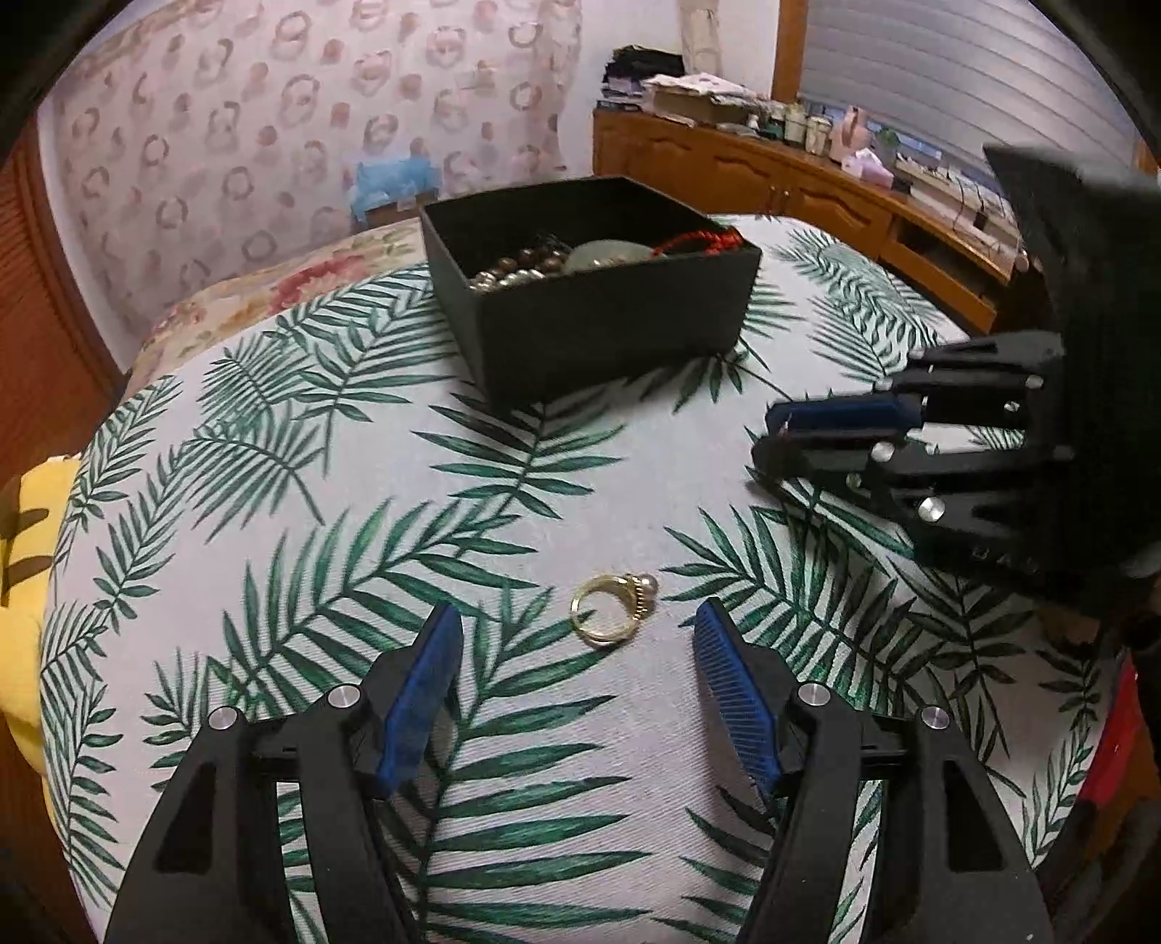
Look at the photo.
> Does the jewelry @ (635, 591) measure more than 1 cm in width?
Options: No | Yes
Yes
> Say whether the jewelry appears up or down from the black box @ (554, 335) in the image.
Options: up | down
down
